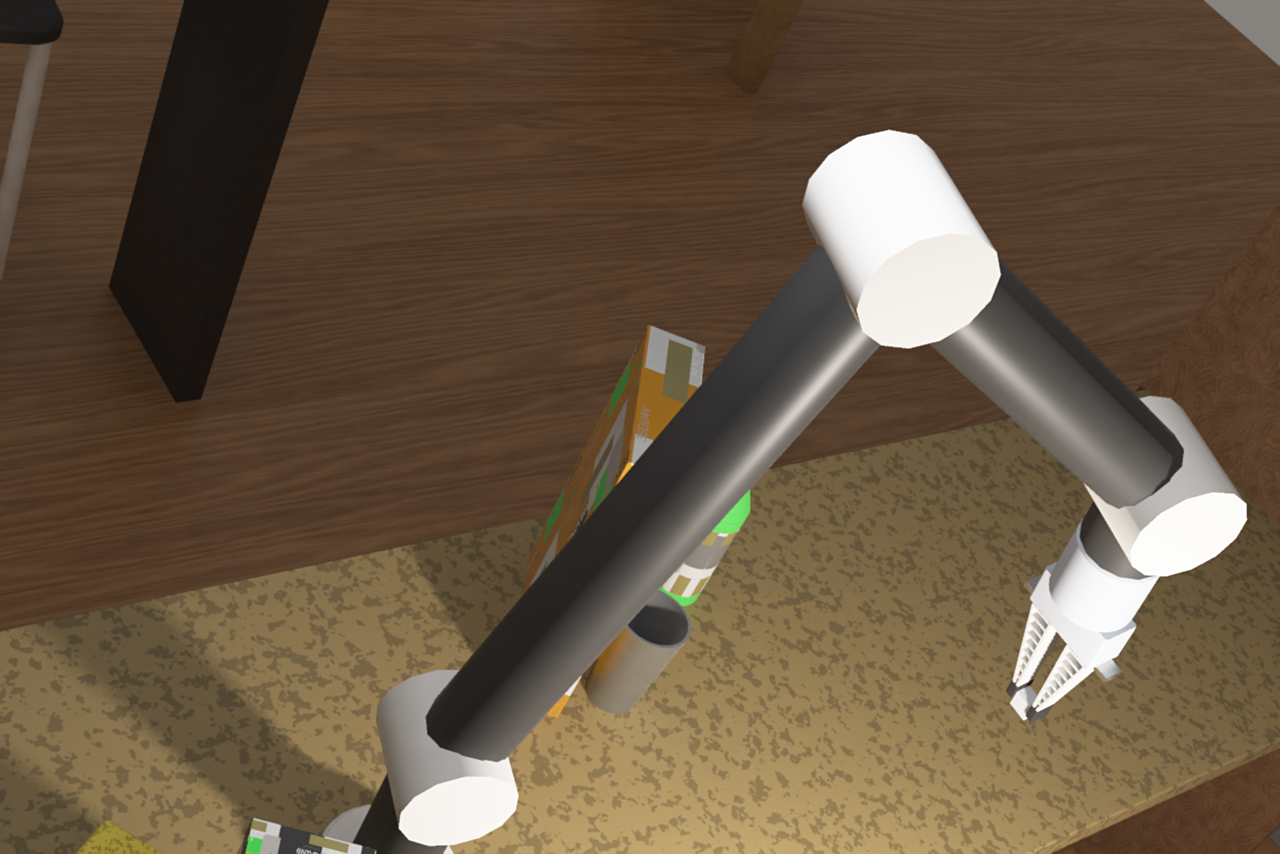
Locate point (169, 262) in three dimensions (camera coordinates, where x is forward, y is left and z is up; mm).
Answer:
(2625, 684, 239)

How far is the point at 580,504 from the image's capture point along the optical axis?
5.298ft

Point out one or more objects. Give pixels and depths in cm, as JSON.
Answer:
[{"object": "block", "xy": [1023, 701], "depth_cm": 152.7}]

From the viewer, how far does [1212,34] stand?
5540 mm

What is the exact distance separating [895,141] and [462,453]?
1.829 metres

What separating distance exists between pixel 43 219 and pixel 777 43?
1.773 m

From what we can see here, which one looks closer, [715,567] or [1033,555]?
[715,567]

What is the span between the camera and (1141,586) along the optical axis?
1352 millimetres

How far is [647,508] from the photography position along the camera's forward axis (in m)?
1.174

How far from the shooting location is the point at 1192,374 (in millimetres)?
2461

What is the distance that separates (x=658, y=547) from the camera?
1186 mm

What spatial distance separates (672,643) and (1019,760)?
1.428 ft

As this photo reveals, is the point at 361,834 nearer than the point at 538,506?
Yes

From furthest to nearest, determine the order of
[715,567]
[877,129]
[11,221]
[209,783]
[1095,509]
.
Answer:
1. [877,129]
2. [11,221]
3. [715,567]
4. [209,783]
5. [1095,509]

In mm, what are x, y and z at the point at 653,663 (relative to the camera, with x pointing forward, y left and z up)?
(1638, -12, -214)

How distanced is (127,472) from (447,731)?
1381 millimetres

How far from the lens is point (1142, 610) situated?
213.9cm

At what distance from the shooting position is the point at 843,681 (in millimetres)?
1850
